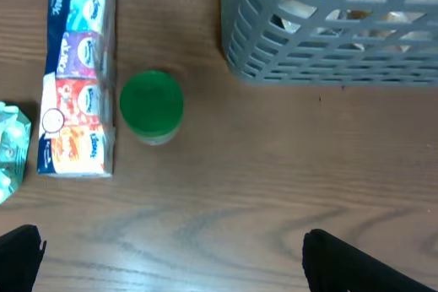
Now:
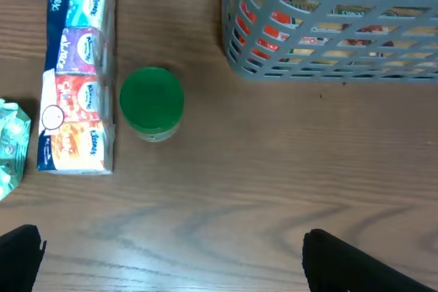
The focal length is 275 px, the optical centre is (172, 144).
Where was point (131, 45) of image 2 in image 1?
[131, 48]
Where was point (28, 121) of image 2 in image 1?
[28, 124]
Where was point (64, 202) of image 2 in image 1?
[64, 205]
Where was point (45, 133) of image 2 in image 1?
[46, 136]
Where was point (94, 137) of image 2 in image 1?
[94, 140]
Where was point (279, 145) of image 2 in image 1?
[279, 148]
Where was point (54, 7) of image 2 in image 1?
[54, 11]
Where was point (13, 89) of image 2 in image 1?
[14, 92]
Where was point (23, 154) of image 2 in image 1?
[23, 158]
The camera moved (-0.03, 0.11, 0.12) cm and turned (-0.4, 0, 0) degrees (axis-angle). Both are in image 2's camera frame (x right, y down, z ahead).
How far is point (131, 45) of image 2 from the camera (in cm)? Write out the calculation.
In image 1: (131, 48)
Lens distortion: small
Without the rotation = (131, 48) rotated by (0.4, 0, 0) degrees = (131, 46)
Disparity in y = 46 - 45 = 1 px, too small to triangulate
Depth by eye: about 37.2 cm
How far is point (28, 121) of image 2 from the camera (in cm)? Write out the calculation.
In image 1: (28, 124)
Lens distortion: small
Without the rotation = (28, 124) rotated by (0.4, 0, 0) degrees = (28, 122)
Disparity in y = 122 - 121 = 1 px, too small to triangulate
Depth by eye: about 32.7 cm
